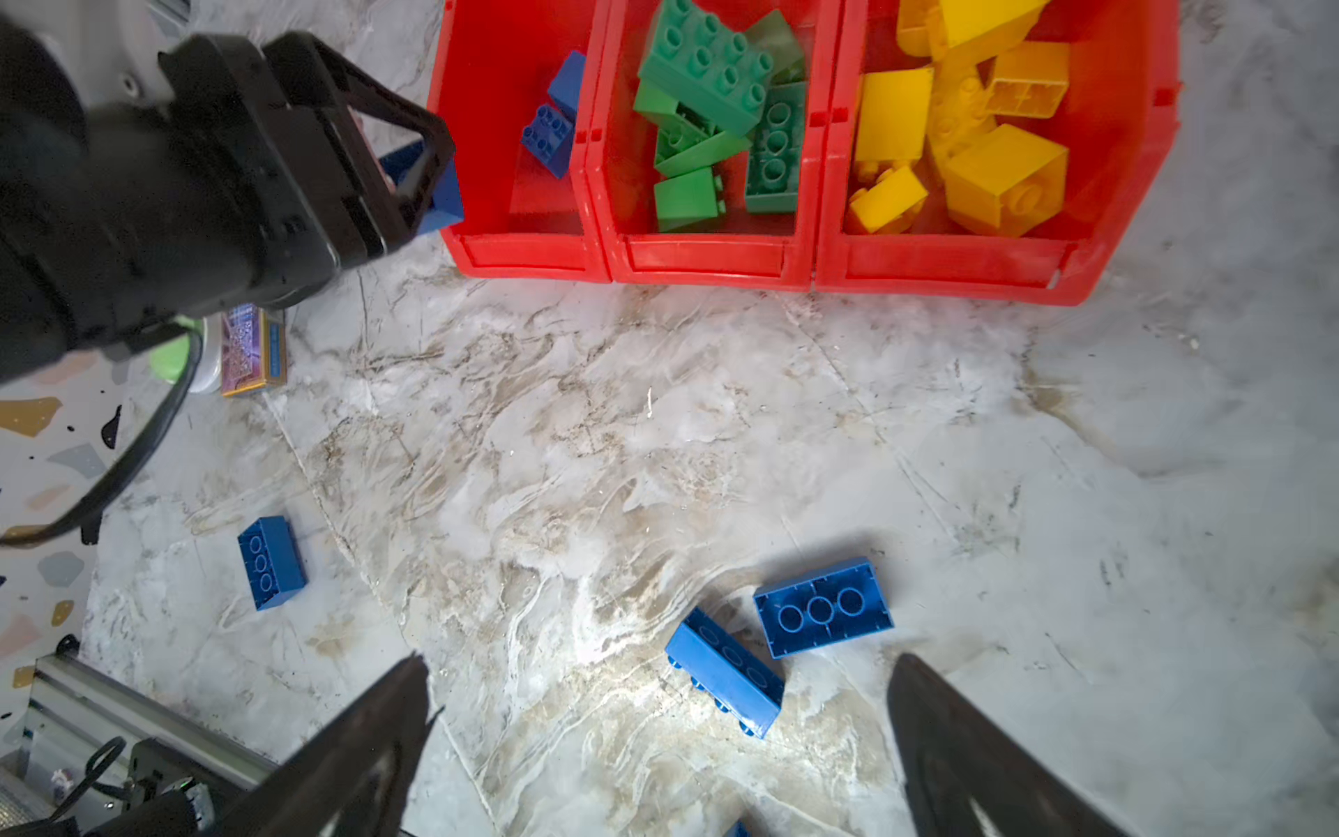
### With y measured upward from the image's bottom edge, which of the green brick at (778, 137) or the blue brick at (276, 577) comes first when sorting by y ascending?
the blue brick

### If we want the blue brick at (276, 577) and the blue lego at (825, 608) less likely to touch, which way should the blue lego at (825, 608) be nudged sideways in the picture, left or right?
right

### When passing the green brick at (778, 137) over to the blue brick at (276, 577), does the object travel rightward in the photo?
no

